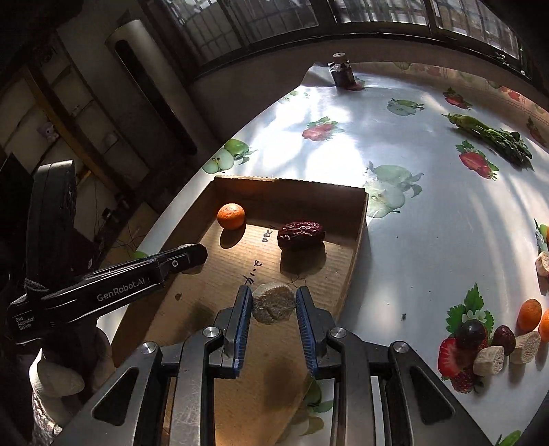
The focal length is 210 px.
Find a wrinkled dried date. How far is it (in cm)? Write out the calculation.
Position in the image: (298, 234)
Endpoints: (277, 237), (325, 233)
Size in the image = √((325 - 277)² + (237 - 233)²) = 48 px
Actual size ≈ 4.4 cm
Distance from the camera = focal length × actual size / size in the image = 210 × 4.4 / 48 = 19.3 cm
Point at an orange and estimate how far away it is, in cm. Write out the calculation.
Position in the image: (231, 215)
Endpoints: (217, 221), (244, 212)
Size in the image = √((244 - 217)² + (221 - 212)²) = 28 px
Actual size ≈ 3.3 cm
Distance from the camera = focal length × actual size / size in the image = 210 × 3.3 / 28 = 24.8 cm
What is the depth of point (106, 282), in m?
0.085
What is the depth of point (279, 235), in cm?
19.6
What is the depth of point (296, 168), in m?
0.284
